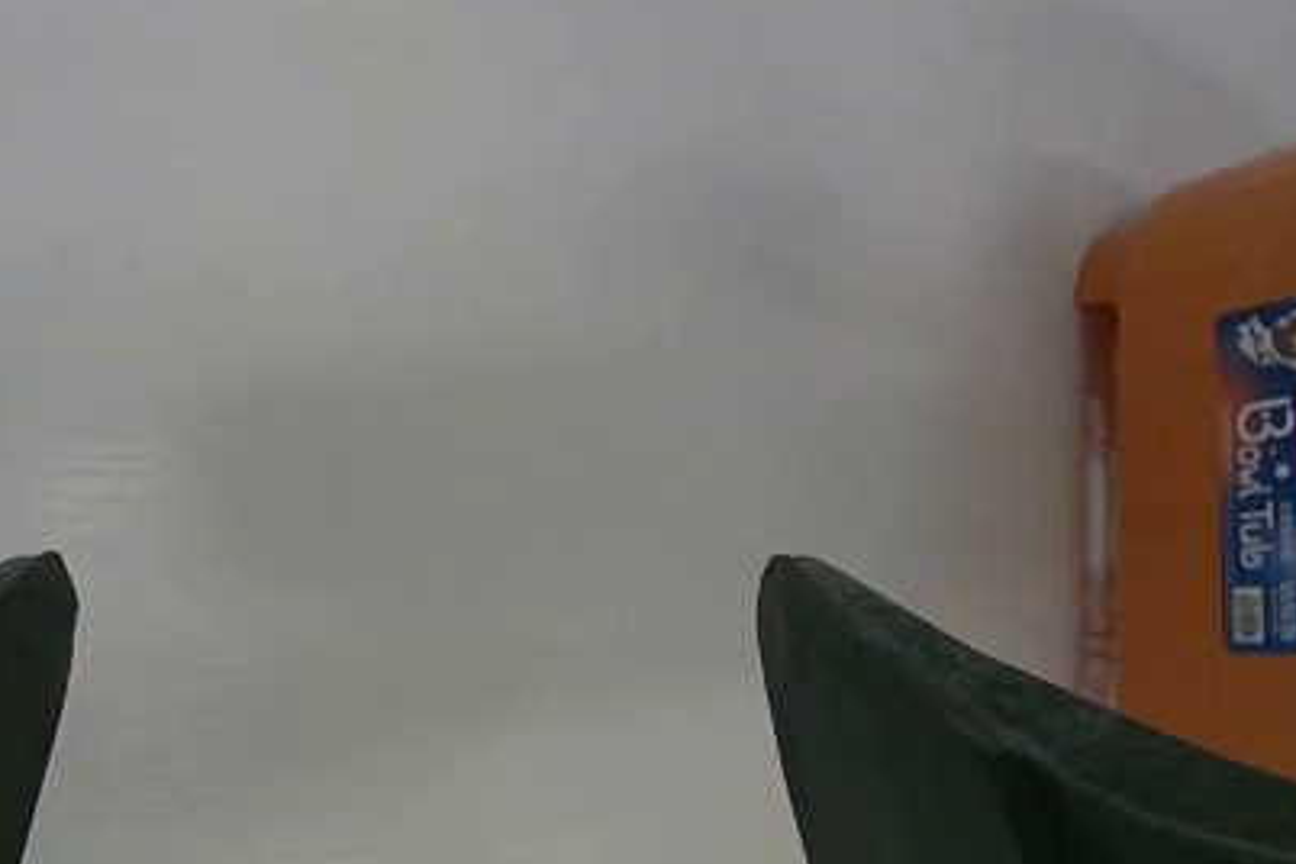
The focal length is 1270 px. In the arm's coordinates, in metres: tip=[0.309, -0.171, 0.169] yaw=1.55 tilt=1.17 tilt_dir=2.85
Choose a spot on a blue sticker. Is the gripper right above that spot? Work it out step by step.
Blue sticker: pixel (1281, 346)
Where the gripper would land: (64, 641)
Gap right in the picture ≈ 0.374 m
Gap up in the picture ≈ 0.101 m
Picture right, in the arm's axes = (cos(yaw), sin(yaw)) = (cos(1.55), sin(1.55)) = (0.021, 1.000)
Picture up, in the arm's axes = (-sin(yaw), cos(yaw)) = (-1.000, 0.021)
Move = gap right · picture right + gap up · picture up = 0.374 · (0.021, 1.000) + 0.101 · (-1.000, 0.021) = (-0.093, 0.376) m
Target = tip + move = (0.309, -0.171) + (-0.093, 0.376) = (0.216, 0.205) m
Distance to move = √((-0.093)² + 0.376²) = 0.387 m
Lined up (within 0.02 m)? 0.387 ≥ 0.02, so no
